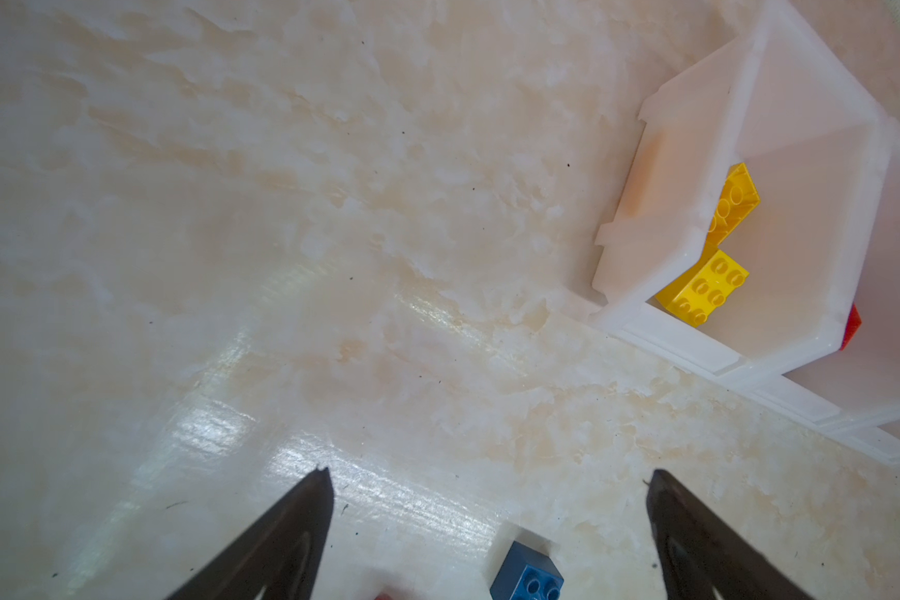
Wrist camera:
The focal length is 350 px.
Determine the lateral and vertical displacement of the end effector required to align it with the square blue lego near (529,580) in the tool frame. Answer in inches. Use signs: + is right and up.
1.0, -5.9

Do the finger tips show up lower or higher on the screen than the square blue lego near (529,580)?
higher

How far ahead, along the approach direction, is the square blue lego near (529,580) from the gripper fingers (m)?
0.050

